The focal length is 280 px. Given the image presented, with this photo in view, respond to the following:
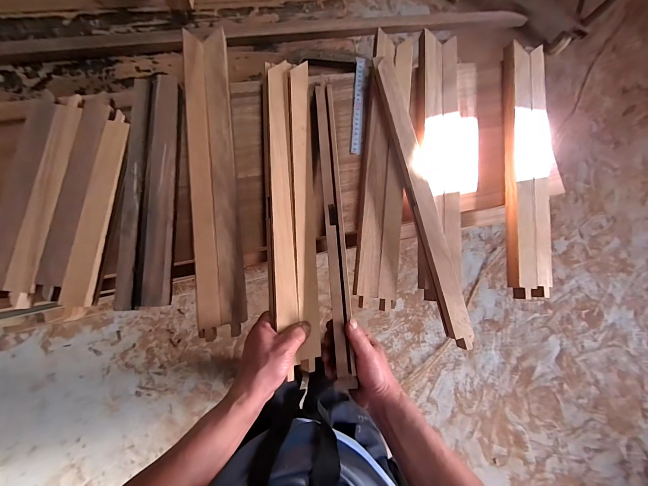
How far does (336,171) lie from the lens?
17.85 inches

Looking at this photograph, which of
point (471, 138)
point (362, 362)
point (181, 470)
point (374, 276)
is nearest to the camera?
point (181, 470)

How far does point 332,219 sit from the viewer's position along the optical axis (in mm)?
440

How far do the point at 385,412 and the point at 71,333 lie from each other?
1273 millimetres

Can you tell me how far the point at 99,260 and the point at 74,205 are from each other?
0.086 metres

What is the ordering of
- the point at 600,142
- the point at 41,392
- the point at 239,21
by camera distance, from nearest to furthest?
the point at 239,21
the point at 41,392
the point at 600,142

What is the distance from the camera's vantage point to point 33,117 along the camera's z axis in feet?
1.371

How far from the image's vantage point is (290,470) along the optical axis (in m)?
0.322

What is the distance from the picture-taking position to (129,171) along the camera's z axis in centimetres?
42.8

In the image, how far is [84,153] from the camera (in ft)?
1.389

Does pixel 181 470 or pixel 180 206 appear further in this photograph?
pixel 180 206

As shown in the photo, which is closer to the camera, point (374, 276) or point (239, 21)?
point (374, 276)

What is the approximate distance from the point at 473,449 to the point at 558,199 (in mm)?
1269

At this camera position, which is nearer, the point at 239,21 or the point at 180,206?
the point at 180,206

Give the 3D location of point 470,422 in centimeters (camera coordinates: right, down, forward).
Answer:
(65.3, 79.9, 126.1)

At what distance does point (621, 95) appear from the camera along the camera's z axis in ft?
5.150

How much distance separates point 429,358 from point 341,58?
4.064 ft

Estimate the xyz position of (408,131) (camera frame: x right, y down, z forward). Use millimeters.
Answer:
(140, -183, 467)

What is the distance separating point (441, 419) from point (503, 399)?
1.048ft

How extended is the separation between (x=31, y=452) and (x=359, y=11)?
2348 mm

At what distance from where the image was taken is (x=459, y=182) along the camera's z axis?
0.513m

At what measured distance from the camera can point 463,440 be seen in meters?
1.241

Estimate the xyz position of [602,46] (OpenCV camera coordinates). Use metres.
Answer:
(1.554, -1.093, 1.577)
